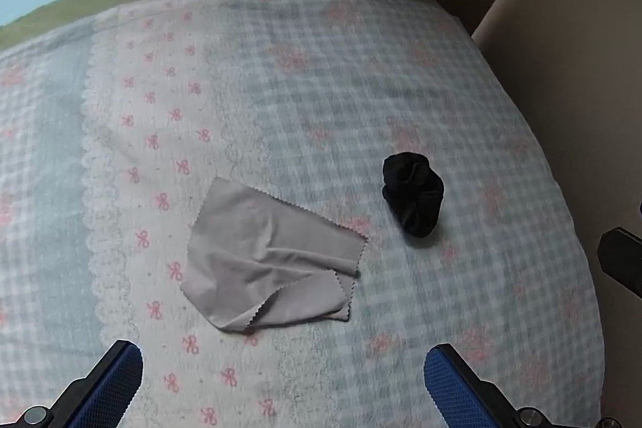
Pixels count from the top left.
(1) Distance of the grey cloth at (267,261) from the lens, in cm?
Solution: 27.5 centimeters
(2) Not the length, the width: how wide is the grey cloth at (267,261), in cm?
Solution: 14.1 centimeters
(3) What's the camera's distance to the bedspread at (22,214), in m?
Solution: 0.259 meters
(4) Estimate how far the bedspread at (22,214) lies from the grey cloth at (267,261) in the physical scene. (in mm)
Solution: 253 millimeters
